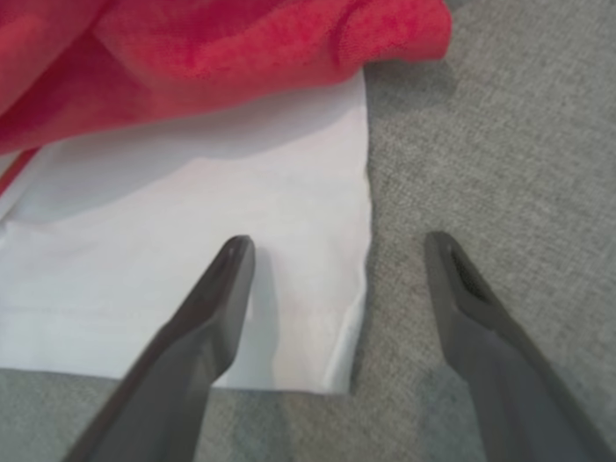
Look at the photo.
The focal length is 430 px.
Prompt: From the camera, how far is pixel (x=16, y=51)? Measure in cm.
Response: 8.3 cm

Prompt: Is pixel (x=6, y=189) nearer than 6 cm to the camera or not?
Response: no

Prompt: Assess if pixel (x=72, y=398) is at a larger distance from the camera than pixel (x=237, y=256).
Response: yes

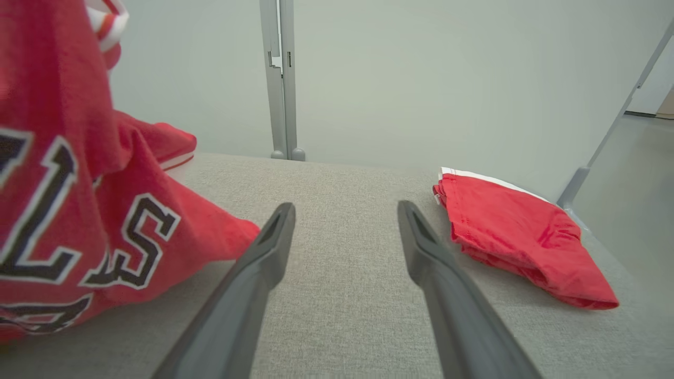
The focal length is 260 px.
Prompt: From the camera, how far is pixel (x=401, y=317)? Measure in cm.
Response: 21.1 cm

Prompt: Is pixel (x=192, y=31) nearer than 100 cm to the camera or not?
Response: yes

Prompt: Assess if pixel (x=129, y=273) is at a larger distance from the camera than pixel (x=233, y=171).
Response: no

